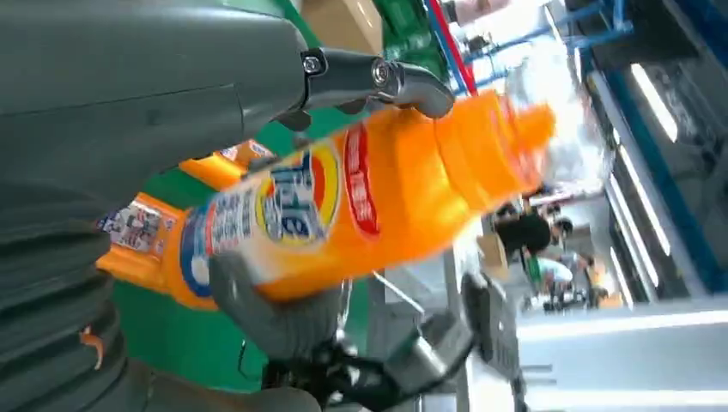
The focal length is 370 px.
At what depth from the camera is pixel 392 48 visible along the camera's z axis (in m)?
2.71

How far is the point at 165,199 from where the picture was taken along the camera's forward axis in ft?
1.39

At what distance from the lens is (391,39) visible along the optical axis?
266.3cm

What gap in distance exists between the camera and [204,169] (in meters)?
0.43

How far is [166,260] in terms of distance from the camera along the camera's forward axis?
323 millimetres

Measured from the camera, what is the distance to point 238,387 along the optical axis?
455 mm

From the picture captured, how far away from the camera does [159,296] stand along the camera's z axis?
389 mm

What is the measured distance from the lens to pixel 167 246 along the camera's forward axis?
1.067ft

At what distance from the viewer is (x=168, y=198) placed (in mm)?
428
